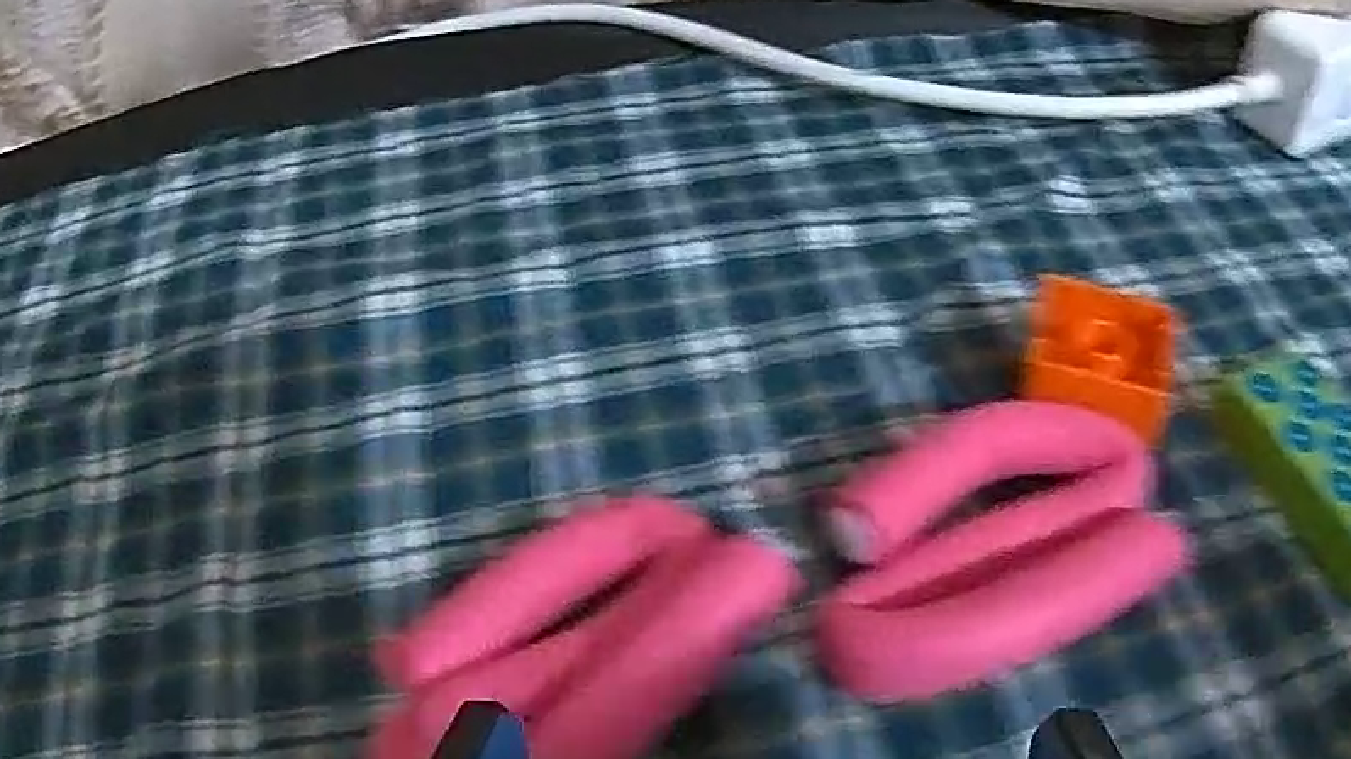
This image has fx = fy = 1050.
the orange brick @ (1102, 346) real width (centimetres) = 3.3
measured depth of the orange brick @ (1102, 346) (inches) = 9.0
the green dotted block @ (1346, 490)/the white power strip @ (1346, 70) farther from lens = white power strip
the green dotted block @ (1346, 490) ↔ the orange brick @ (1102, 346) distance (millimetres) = 65
